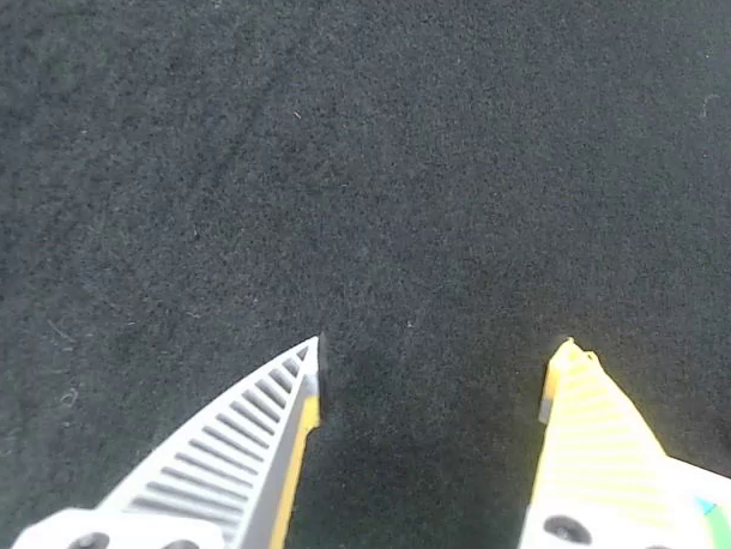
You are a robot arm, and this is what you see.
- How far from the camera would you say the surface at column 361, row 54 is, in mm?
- roughly 211 mm
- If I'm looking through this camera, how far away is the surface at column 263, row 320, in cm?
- roughly 16.9 cm
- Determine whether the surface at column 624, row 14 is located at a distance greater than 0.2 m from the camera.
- yes
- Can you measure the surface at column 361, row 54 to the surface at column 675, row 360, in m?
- roughly 0.167 m
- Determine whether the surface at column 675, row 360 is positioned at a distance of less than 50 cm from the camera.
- yes
